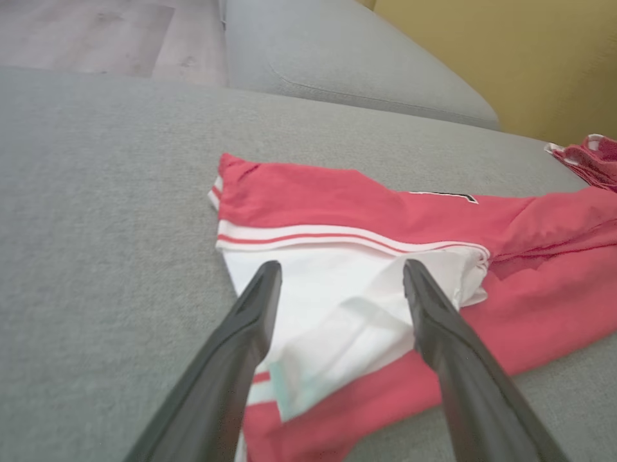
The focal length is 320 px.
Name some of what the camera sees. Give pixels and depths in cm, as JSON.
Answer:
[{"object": "yellow backrest", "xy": [540, 58], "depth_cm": 63.9}, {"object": "garment", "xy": [379, 212], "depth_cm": 20.4}]

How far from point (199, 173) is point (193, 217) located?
43mm

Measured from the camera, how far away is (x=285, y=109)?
337mm

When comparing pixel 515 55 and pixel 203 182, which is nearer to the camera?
pixel 203 182

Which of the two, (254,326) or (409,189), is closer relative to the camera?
(254,326)

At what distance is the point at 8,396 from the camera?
0.391 ft

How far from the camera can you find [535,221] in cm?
22.0

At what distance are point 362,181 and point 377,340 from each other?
0.378 ft

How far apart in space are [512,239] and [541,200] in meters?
0.061

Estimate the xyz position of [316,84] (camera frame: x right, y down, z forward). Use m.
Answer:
(0.015, -0.250, 0.543)

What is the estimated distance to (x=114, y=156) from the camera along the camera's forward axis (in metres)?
0.222

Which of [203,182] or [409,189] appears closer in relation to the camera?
[203,182]

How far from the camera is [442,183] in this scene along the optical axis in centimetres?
28.0

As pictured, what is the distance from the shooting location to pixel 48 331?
137 mm

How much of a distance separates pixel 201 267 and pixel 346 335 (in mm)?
87

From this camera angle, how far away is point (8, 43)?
45.30 inches

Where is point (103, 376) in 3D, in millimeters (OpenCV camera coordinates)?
(-83, 59, 130)

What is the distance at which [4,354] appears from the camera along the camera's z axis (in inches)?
5.06
